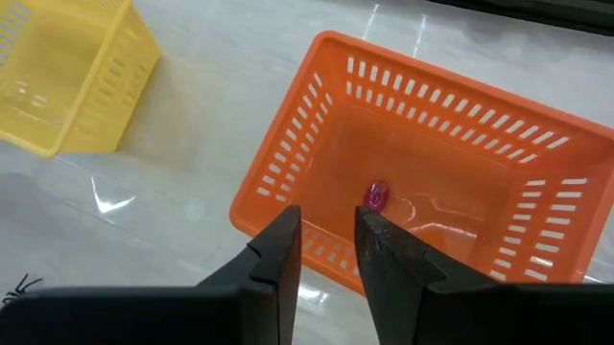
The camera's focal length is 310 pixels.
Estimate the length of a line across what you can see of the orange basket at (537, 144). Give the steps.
True size ≈ 15.4 cm
Edge pixels: (266, 133), (594, 249)
Size in the image = √((594 - 266)² + (249 - 133)²) = 348 px
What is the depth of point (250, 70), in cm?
23.0
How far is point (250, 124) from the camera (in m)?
0.223
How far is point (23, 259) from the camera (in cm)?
23.4
